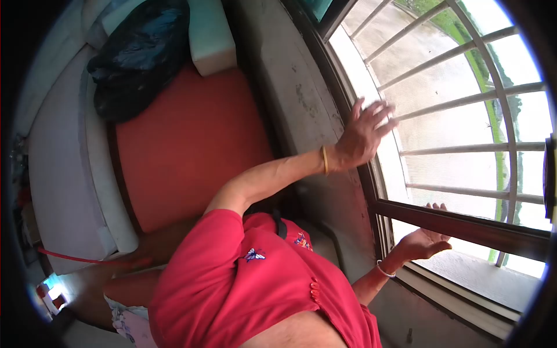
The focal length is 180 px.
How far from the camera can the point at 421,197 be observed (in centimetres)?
52.2

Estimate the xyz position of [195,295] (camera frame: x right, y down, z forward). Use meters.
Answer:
(-0.089, 0.119, 0.136)

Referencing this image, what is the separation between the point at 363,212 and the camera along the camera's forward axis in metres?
0.493

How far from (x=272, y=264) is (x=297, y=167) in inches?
6.87

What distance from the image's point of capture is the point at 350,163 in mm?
315

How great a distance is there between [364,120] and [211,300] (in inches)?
13.49

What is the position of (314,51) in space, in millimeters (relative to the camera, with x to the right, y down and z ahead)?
(84, -341, 395)

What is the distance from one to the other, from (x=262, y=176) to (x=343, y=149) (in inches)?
6.11

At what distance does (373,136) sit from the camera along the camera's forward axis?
0.900ft

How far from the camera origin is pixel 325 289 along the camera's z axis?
0.217 m

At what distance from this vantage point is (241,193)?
0.969 feet

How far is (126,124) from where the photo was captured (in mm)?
675

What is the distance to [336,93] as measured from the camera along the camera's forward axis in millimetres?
405

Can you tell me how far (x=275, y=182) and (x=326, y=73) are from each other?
316 millimetres

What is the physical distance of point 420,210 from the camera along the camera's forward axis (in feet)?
0.827

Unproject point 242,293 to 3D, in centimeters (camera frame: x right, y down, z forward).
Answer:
(-4.4, 12.3, 16.0)

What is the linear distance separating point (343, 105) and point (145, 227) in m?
1.099

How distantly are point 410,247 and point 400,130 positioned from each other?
16.01 inches
